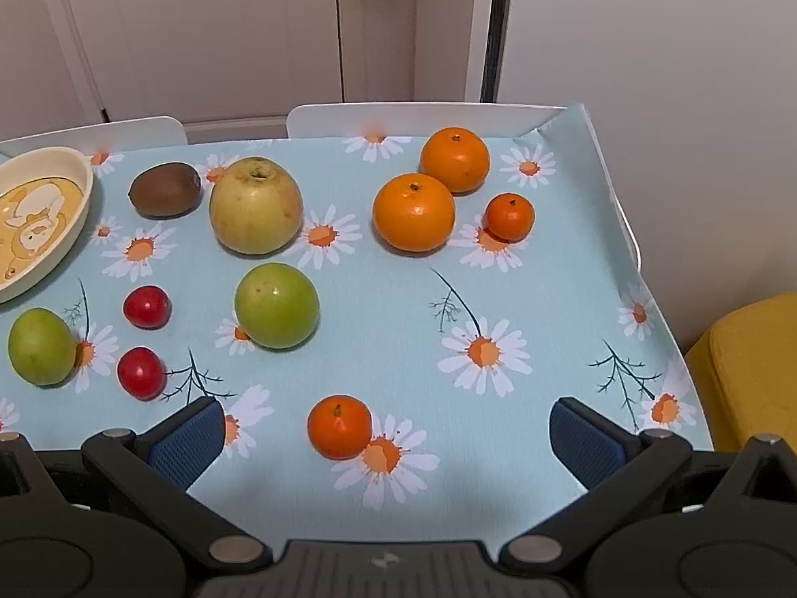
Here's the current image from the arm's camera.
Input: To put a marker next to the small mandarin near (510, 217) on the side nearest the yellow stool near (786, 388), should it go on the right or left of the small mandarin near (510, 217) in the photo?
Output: right
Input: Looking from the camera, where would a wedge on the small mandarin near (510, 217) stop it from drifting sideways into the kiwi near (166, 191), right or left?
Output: left
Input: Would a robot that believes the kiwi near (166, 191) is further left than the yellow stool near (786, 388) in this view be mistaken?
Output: no
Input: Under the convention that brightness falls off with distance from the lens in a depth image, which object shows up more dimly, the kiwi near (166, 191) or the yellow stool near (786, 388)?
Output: the yellow stool
